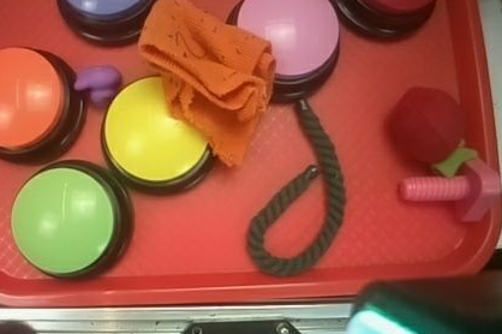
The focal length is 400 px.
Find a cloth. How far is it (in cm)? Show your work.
Position in the image: (207, 71)
Endpoints: (138, 48), (264, 112)
Size in pixels = sqrt((264 - 138)^2 + (112 - 48)^2) = 141 px
True size ≈ 8.4 cm
Depth = focal length * true size / size in pixels = 400 * 8.4 / 141 = 23.8 cm
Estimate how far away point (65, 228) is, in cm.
25.8
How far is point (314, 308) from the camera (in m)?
0.287
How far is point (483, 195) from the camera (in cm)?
25.7
